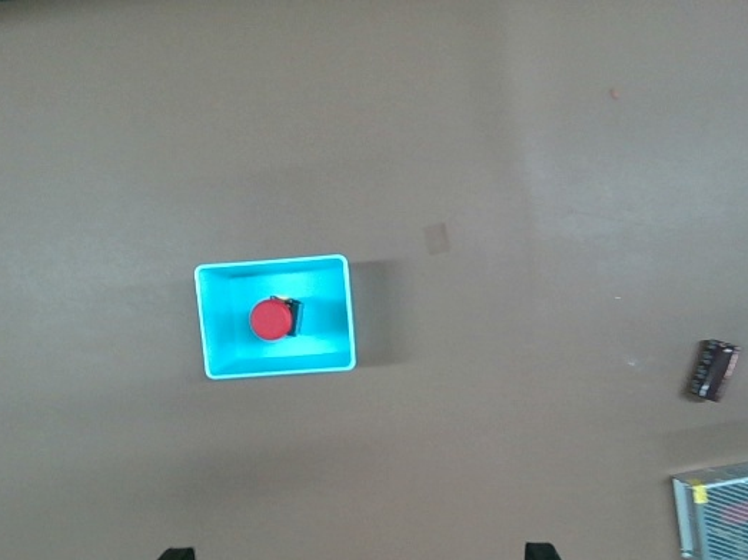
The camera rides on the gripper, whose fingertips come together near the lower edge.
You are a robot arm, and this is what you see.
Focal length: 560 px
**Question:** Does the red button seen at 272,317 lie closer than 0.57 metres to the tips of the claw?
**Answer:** Yes.

